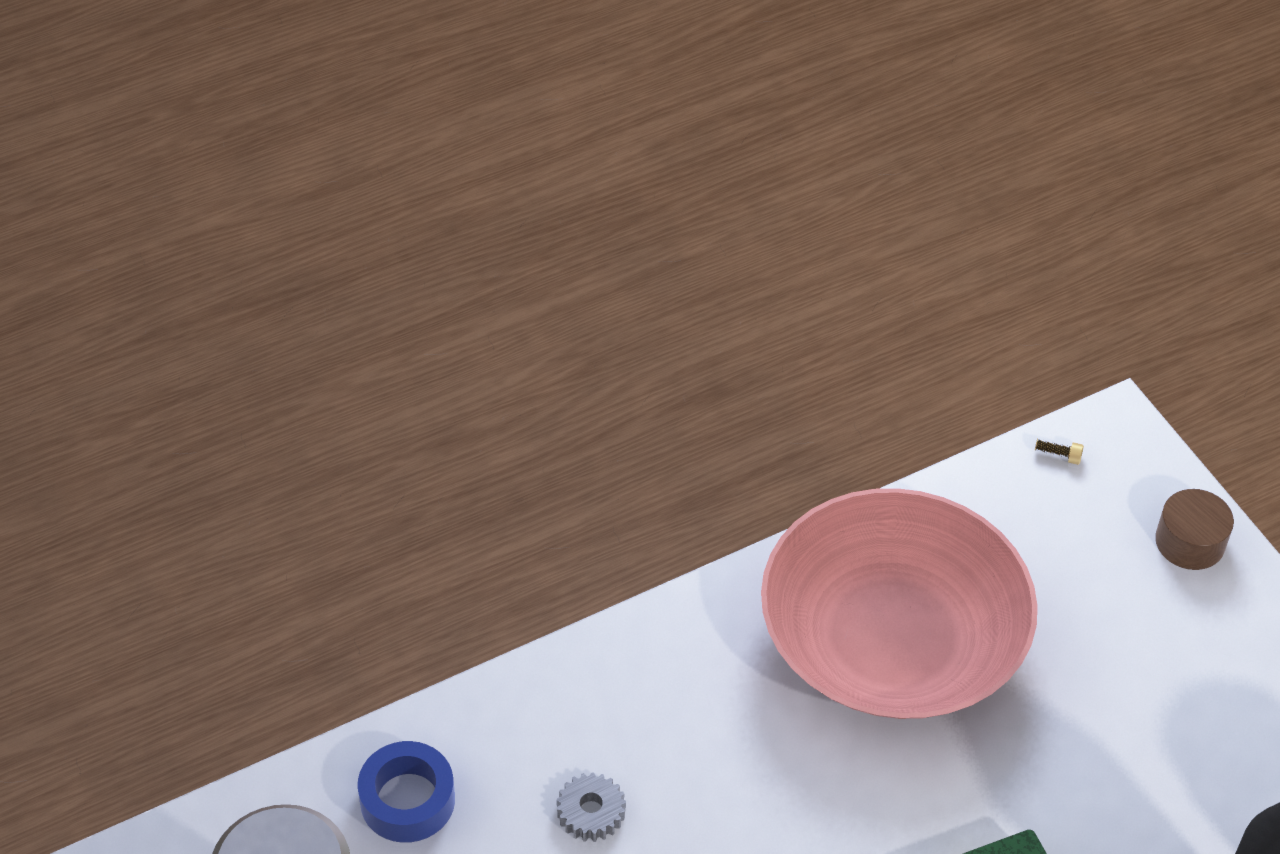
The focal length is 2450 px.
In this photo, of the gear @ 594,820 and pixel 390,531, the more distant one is pixel 390,531.
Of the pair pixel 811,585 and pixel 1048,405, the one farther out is pixel 1048,405.
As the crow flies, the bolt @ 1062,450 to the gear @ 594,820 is 0.37 m.
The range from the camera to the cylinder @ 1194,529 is 1.38 m.
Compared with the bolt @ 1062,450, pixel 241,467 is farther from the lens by 0.76 m.
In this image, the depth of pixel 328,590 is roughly 2.11 m.
